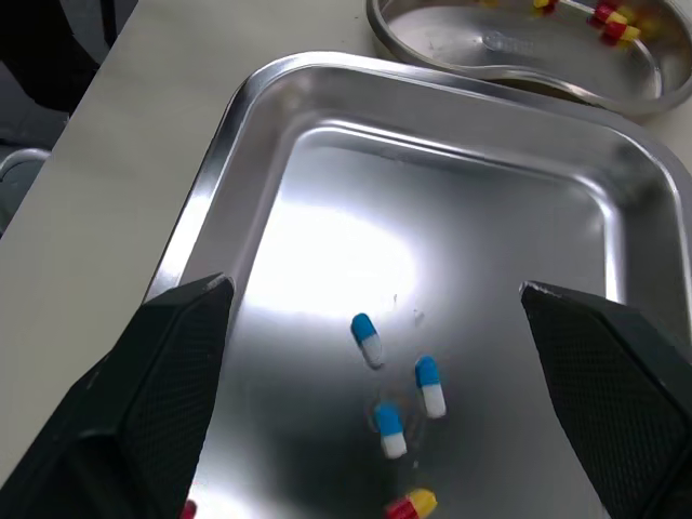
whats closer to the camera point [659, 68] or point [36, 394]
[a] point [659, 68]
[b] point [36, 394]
[b]
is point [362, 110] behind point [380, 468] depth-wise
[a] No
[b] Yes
[b]
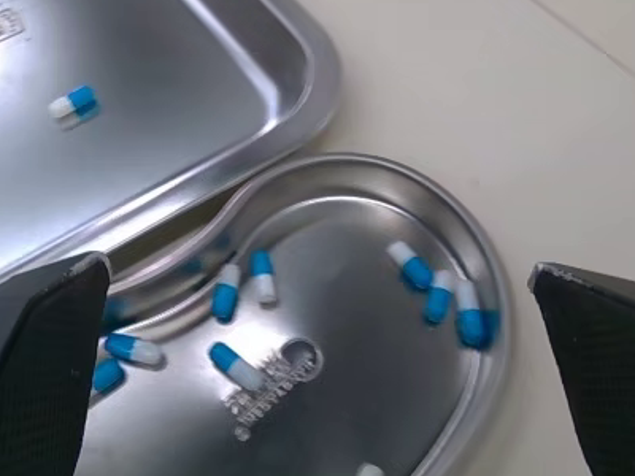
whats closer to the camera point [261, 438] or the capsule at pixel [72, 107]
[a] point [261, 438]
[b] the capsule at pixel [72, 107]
[a]
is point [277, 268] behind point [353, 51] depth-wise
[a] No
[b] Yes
[a]
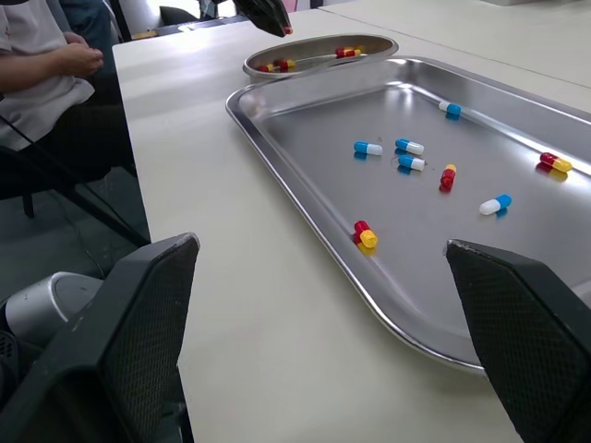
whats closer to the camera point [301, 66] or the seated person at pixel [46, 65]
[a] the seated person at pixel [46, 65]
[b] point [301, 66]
[b]
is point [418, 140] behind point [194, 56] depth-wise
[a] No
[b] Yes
[a]
